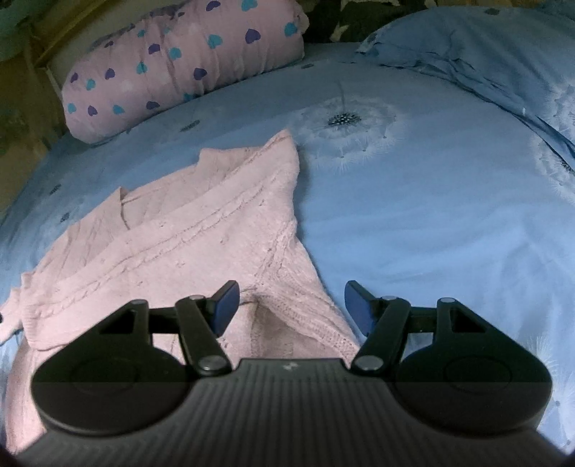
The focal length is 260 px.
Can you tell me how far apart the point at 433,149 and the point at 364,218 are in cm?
12.1

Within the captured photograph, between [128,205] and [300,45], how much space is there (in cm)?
61.8

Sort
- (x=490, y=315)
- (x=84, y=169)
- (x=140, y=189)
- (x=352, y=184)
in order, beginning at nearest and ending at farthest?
(x=490, y=315) < (x=352, y=184) < (x=140, y=189) < (x=84, y=169)

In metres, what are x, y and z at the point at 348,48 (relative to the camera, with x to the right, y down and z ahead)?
(0.181, -0.548, 0.706)

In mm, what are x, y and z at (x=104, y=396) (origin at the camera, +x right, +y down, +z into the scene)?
(-39, 37, 36)

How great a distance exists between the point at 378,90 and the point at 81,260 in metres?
0.53

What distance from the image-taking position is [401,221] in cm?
20.0

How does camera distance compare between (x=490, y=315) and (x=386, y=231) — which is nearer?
(x=490, y=315)

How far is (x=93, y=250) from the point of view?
295mm

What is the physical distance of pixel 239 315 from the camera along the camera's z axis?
176mm

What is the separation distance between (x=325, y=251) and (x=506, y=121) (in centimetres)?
29.7

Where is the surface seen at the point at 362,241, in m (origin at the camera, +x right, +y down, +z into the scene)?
(0.054, 0.016, 0.199)

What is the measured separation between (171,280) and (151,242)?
68mm

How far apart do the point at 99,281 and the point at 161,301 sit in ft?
0.38

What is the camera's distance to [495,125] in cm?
24.5

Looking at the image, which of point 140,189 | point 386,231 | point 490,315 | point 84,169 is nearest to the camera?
point 490,315

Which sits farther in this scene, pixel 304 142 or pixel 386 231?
pixel 304 142

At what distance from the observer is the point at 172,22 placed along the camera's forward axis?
0.57 meters

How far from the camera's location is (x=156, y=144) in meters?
0.53

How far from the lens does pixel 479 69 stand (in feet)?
0.97

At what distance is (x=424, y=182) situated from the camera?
221 millimetres

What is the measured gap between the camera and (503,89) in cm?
25.8

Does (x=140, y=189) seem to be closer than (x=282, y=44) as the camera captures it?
Yes
